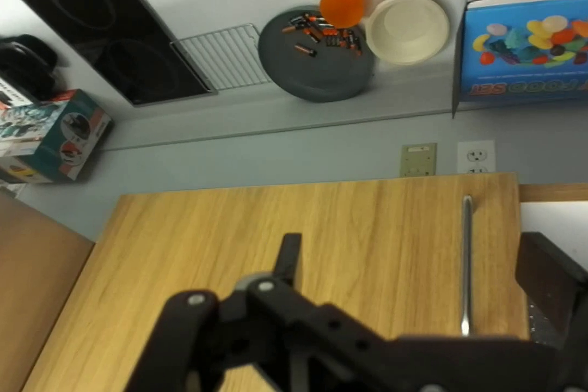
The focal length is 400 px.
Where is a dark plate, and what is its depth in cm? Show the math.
Location: (326, 78)
Edges: (261, 33), (369, 80)
Span in the image = √((369 - 261)² + (80 - 33)²) = 118 px
Real span ≈ 25.6 cm
Distance = focal length × real span / span in the image = 400 × 25.6 / 118 = 86.8 cm
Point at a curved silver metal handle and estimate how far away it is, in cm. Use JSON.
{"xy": [467, 207], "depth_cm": 29.5}
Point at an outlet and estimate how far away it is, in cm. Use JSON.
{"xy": [474, 151], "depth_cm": 75.5}
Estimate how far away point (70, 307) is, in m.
0.438
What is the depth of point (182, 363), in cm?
8.6
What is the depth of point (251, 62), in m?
0.946
